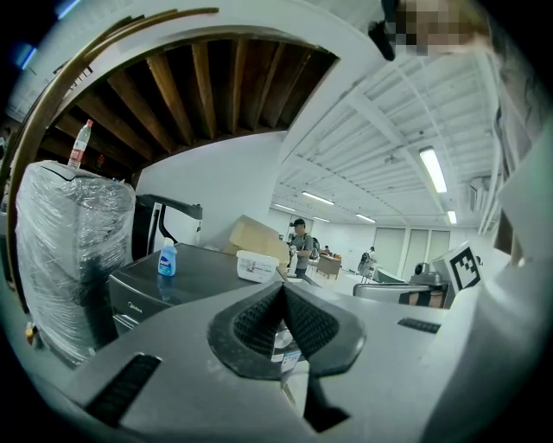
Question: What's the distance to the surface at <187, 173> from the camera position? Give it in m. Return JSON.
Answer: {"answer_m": 1.341}

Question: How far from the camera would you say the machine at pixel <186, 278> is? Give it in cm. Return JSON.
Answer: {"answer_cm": 34.0}

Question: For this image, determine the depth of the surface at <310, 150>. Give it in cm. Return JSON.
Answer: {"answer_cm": 219.7}

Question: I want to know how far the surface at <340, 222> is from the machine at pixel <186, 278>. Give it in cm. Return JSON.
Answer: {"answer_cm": 593.5}

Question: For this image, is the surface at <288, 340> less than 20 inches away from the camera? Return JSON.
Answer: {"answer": true}

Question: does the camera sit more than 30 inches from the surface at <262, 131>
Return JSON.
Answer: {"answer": true}

